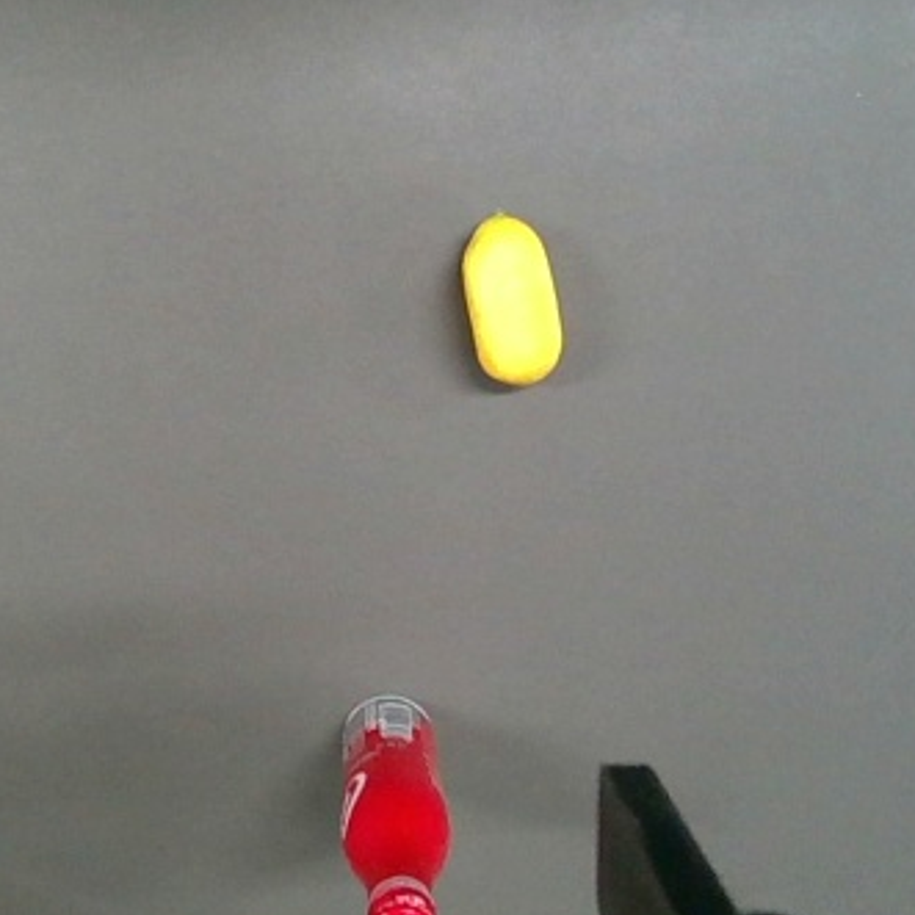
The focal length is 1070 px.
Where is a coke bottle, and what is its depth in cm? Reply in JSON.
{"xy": [396, 808], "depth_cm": 50.0}
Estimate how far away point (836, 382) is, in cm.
59.1
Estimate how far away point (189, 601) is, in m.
0.599
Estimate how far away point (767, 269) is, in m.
0.582
